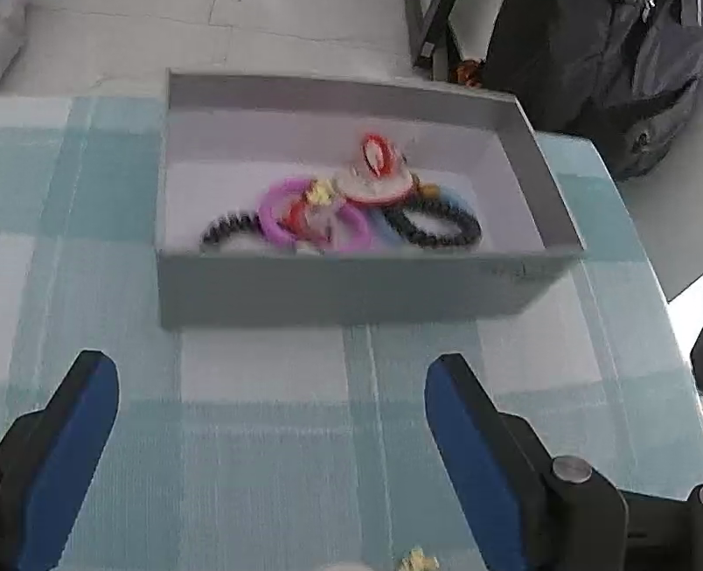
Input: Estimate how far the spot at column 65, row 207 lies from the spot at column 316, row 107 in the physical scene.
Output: ~13.2 centimeters
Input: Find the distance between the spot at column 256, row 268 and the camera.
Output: ~18.4 centimeters
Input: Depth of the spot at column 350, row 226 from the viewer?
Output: ~26.3 centimeters
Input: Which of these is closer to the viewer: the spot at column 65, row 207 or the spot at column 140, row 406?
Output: the spot at column 140, row 406
